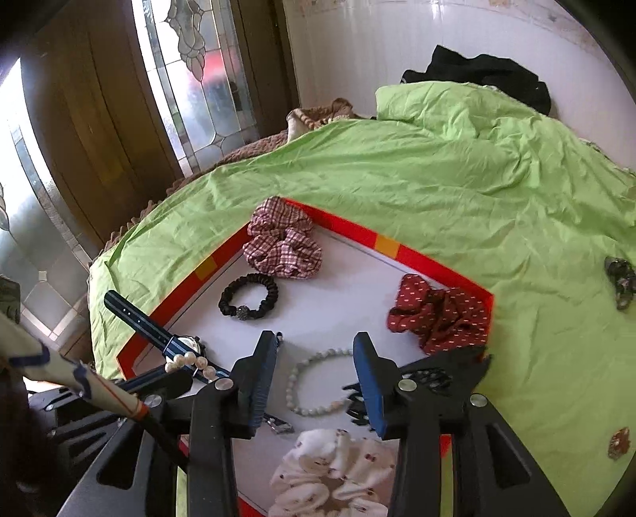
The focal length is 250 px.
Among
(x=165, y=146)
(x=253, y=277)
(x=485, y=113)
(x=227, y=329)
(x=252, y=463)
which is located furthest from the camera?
(x=165, y=146)

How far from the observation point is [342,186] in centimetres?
36.0

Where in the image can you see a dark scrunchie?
(620,282)

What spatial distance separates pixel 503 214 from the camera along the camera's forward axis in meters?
0.30

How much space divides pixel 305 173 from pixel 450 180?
0.25 m

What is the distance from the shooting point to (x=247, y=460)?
0.14 metres

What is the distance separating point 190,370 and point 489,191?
495 millimetres

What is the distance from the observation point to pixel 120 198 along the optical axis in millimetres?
607

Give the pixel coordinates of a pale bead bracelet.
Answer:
(314,382)

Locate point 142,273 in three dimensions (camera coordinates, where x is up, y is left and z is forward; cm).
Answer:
(0.0, 23.7, 27.8)

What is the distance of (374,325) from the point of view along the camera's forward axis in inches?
8.11

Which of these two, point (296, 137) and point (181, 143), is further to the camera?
point (181, 143)

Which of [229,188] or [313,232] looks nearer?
[313,232]

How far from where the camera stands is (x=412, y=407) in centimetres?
6.3

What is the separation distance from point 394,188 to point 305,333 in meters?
0.26

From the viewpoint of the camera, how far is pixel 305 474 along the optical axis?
4.35 inches

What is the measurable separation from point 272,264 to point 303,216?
0.215ft

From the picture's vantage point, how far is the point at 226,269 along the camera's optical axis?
25.8 cm

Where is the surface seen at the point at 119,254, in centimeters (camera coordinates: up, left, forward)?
(3.3, 34.4, 33.0)
